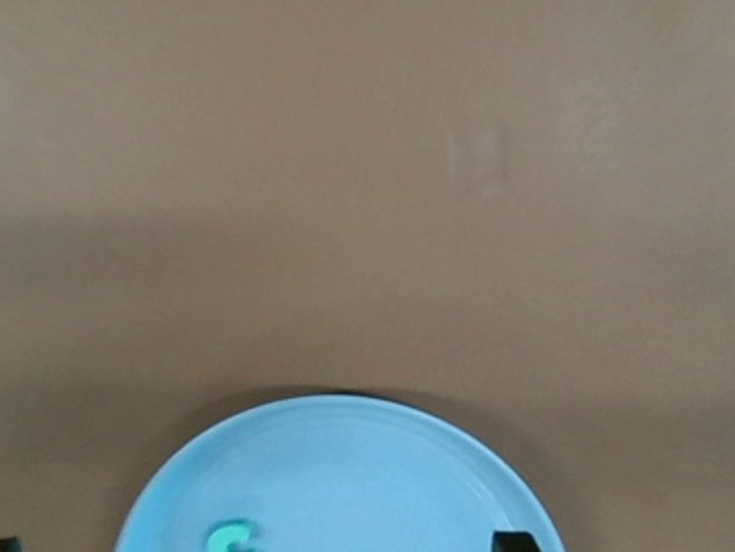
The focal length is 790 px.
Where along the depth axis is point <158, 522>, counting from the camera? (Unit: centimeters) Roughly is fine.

34 centimetres.

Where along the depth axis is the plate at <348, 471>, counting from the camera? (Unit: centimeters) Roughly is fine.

35 centimetres.

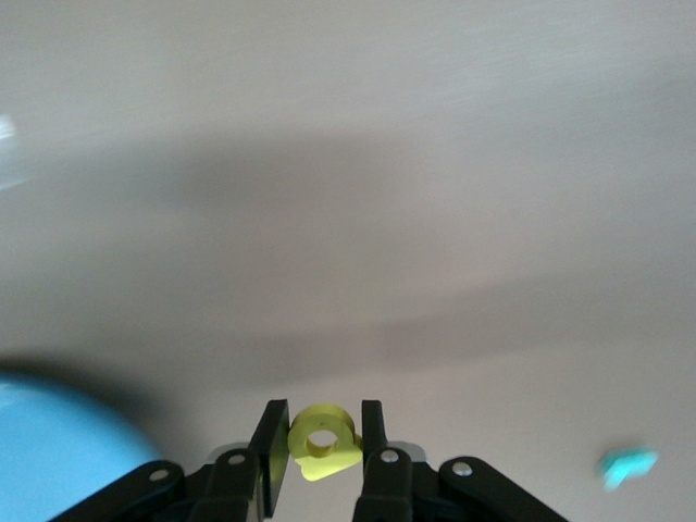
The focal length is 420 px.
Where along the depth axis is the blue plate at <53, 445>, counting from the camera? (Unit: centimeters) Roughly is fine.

24 centimetres.

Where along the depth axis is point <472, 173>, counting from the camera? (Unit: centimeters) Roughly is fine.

20 centimetres.

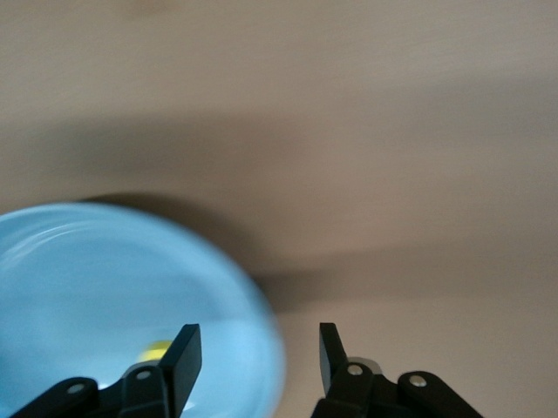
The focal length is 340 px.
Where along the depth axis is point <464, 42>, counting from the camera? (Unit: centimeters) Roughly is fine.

16 centimetres.

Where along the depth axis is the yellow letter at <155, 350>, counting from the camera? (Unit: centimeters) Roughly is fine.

21 centimetres.

